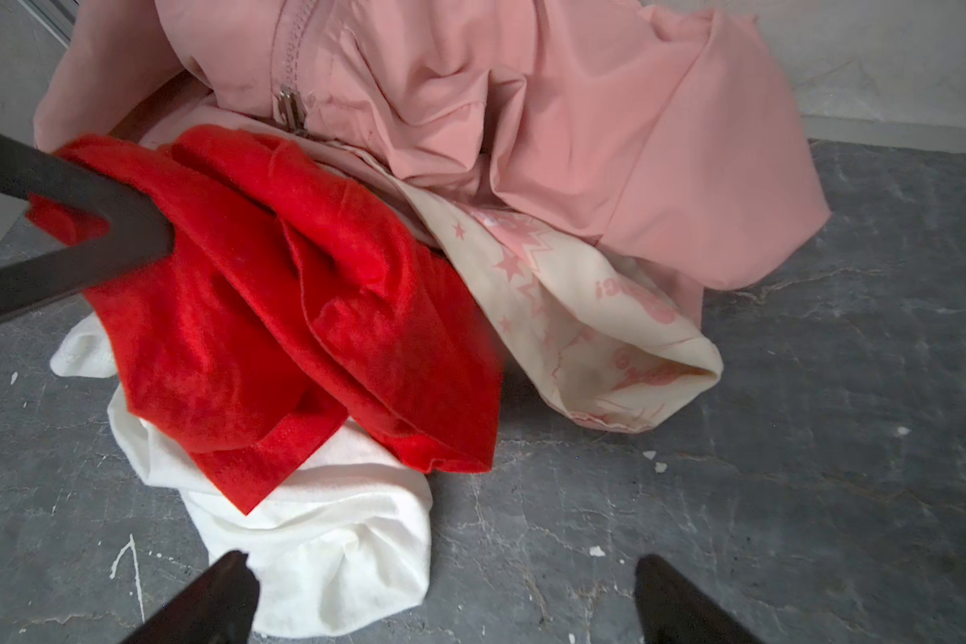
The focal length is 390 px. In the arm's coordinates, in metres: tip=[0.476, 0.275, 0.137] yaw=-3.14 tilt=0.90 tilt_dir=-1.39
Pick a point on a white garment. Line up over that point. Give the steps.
White garment: pixel (334, 539)
Spot straight below the gripper: (491, 546)
Offset right in the picture ~ -0.081 m
Offset up in the picture ~ 0.004 m
Picture right, in the arm's axes = (cos(yaw), sin(yaw)) = (cos(-3.14), sin(-3.14)) = (-1.000, -0.002)
Picture up, in the arm's axes = (-sin(yaw), cos(yaw)) = (0.002, -1.000)
Move = offset right * picture right + offset up * picture up = -0.081 * (-1.000, -0.002) + 0.004 * (0.002, -1.000) = (0.081, -0.004) m
Goal = tip + move = (0.476, 0.275) + (0.081, -0.004) = (0.557, 0.271) m
Length of the move = sqrt(0.081**2 + (-0.004)**2) = 0.081 m
Lined up before moving (within 0.02 m)? 0.081 >= 0.02, so no
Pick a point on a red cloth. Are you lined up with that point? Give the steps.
Red cloth: pixel (299, 320)
Spot straight below the gripper: (491, 546)
Offset right in the picture ~ -0.047 m
Offset up in the picture ~ 0.068 m
Picture right, in the arm's axes = (cos(yaw), sin(yaw)) = (cos(-3.14), sin(-3.14)) = (-1.000, -0.002)
Picture up, in the arm's axes = (-sin(yaw), cos(yaw)) = (0.002, -1.000)
Move = offset right * picture right + offset up * picture up = -0.047 * (-1.000, -0.002) + 0.068 * (0.002, -1.000) = (0.047, -0.068) m
Goal = tip + move = (0.476, 0.275) + (0.047, -0.068) = (0.523, 0.207) m
Length of the move = sqrt(0.047**2 + (-0.068)**2) = 0.083 m
Lined up (within 0.02 m)? 0.083 >= 0.02, so no
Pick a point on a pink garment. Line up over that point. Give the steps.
Pink garment: pixel (612, 117)
Spot straight below the gripper: (491, 546)
Offset right in the picture ~ 0.075 m
Offset up in the picture ~ 0.172 m
Picture right, in the arm's axes = (cos(yaw), sin(yaw)) = (cos(-3.14), sin(-3.14)) = (-1.000, -0.002)
Picture up, in the arm's axes = (-sin(yaw), cos(yaw)) = (0.002, -1.000)
Move = offset right * picture right + offset up * picture up = 0.075 * (-1.000, -0.002) + 0.172 * (0.002, -1.000) = (-0.075, -0.172) m
Goal = tip + move = (0.476, 0.275) + (-0.075, -0.172) = (0.401, 0.103) m
Length of the move = sqrt((-0.075)**2 + (-0.172)**2) = 0.188 m
Lined up before moving (within 0.02 m)? 0.188 >= 0.02, so no
